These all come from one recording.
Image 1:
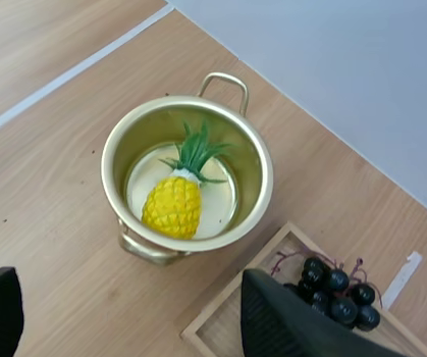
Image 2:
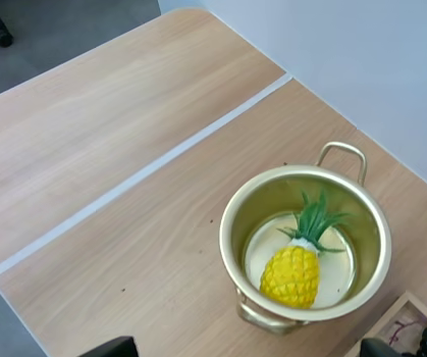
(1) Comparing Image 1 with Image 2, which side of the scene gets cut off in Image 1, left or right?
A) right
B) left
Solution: B
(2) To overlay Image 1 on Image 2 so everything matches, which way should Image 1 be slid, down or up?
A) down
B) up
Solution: A
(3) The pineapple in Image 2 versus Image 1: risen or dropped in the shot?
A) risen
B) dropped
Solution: B
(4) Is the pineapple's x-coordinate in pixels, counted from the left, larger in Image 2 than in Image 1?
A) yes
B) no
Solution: A
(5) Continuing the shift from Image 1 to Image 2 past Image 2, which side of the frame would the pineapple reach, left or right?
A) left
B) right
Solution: B
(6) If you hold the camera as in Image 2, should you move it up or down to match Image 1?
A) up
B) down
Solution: B
